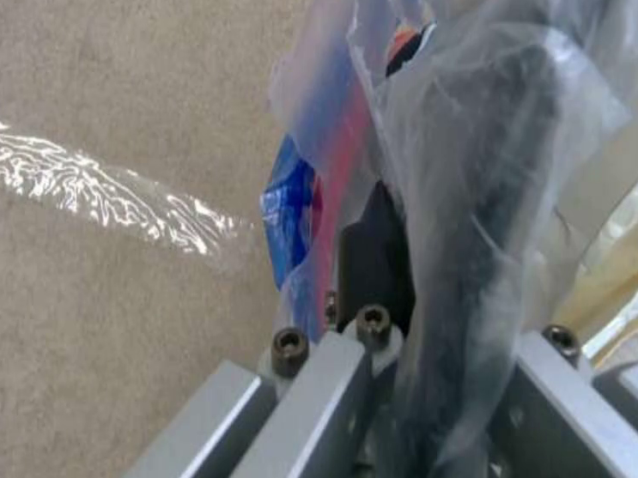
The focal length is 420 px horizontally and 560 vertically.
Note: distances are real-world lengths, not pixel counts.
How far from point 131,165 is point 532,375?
0.399 meters

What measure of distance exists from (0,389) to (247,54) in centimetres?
31.0

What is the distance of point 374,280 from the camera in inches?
4.33

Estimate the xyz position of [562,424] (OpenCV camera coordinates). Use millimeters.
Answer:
(42, 24, 69)

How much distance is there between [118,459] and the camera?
1.266ft

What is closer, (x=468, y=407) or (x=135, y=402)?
(x=468, y=407)

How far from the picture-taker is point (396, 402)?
0.299 ft

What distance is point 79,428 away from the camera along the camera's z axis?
1.249ft

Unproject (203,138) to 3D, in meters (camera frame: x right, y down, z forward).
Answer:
(-0.114, -0.075, 0.423)

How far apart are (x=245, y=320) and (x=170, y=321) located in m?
0.068

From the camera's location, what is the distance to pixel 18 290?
37.8cm

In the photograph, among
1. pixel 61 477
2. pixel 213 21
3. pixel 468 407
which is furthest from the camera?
pixel 213 21

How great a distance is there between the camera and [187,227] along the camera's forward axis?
41.3cm

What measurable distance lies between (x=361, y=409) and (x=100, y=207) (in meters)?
0.375

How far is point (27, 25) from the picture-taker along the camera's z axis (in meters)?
0.392

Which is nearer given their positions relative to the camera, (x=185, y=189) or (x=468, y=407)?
(x=468, y=407)

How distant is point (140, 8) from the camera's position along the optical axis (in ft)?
1.365

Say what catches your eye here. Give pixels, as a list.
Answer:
- bag (492,79)
